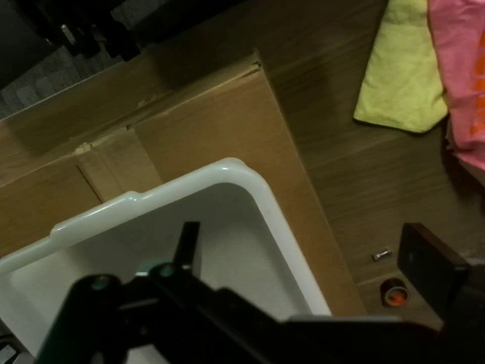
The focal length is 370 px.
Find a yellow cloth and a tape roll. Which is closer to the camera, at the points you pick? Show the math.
Yellow cloth: pixel (404, 71), depth ≈ 56.2 cm
Tape roll: pixel (395, 292), depth ≈ 71.4 cm
Compare the depths: 56.2 < 71.4
Closer to the camera: yellow cloth
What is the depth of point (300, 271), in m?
0.291
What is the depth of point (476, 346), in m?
0.076
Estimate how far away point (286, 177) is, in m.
0.366
